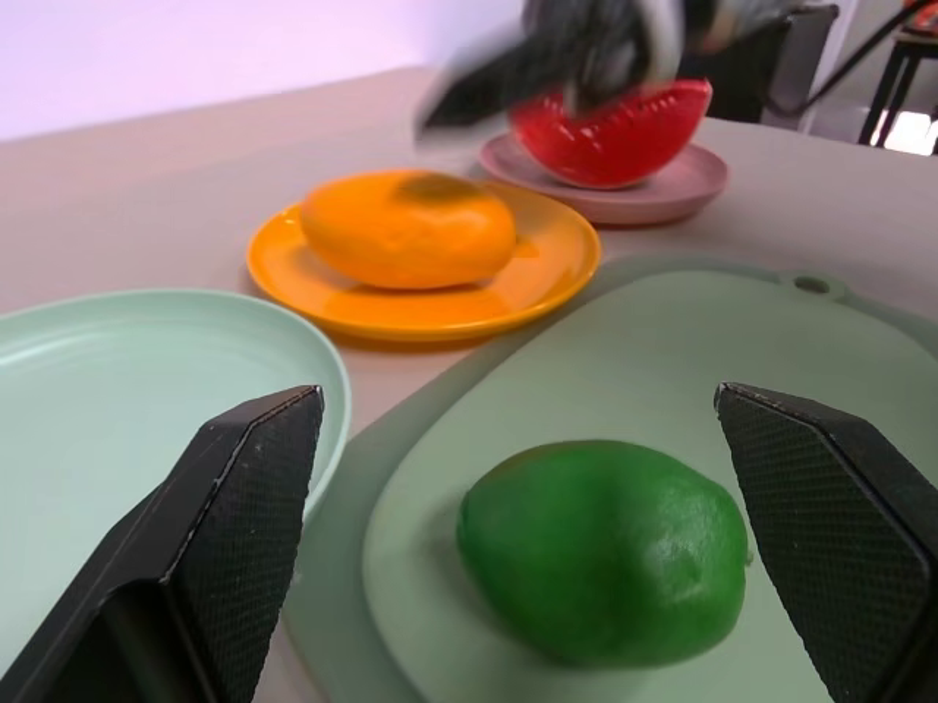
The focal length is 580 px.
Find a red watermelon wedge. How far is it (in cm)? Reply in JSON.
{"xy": [617, 132], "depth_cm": 41.7}
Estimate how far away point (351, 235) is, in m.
0.286
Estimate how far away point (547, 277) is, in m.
0.316
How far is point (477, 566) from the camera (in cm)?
14.0
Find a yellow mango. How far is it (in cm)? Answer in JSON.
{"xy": [408, 229], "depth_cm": 28.2}
